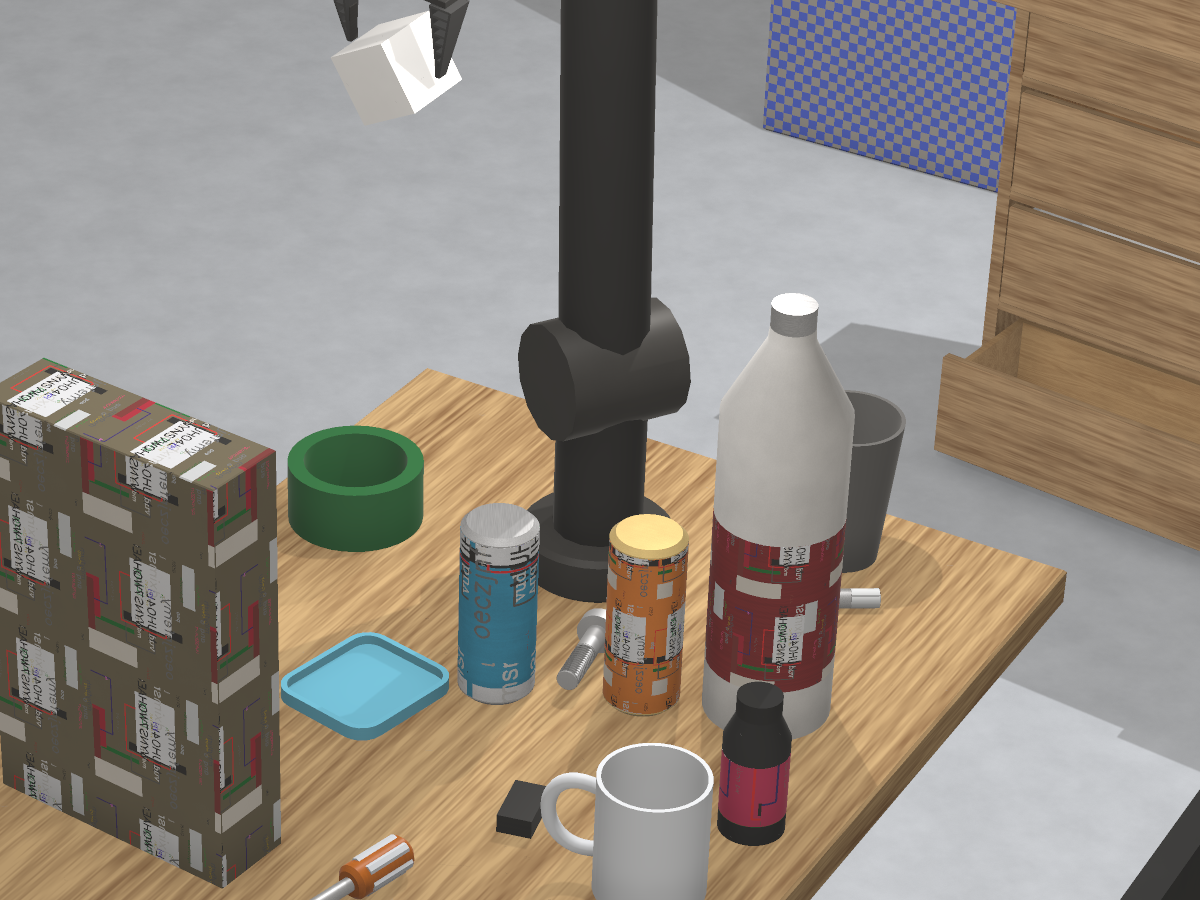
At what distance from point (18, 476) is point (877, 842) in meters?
1.345

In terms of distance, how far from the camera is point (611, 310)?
7.940ft

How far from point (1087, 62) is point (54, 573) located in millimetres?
1818

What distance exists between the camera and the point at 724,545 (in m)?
2.321

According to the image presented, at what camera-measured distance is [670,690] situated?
2.391 meters

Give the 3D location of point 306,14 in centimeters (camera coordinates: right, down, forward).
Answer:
(-40.6, -60.3, 488.7)

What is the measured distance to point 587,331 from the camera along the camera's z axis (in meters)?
2.430

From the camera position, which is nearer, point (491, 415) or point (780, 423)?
point (780, 423)

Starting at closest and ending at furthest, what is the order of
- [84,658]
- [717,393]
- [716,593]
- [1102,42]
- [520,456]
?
[84,658] → [716,593] → [520,456] → [1102,42] → [717,393]

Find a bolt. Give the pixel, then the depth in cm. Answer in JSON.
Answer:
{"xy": [584, 648], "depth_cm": 242.6}

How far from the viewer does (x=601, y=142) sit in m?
2.360

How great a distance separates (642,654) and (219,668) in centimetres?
34.7

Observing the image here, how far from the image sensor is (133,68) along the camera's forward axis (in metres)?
4.715

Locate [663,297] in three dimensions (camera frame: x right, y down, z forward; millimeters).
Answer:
(76, -182, 4216)

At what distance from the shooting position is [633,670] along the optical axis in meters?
2.374

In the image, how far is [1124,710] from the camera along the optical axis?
350.9cm

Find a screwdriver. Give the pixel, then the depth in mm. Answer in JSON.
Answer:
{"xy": [371, 869], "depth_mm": 2205}

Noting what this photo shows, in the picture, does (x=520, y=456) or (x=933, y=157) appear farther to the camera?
(x=933, y=157)

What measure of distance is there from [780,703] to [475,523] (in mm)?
253
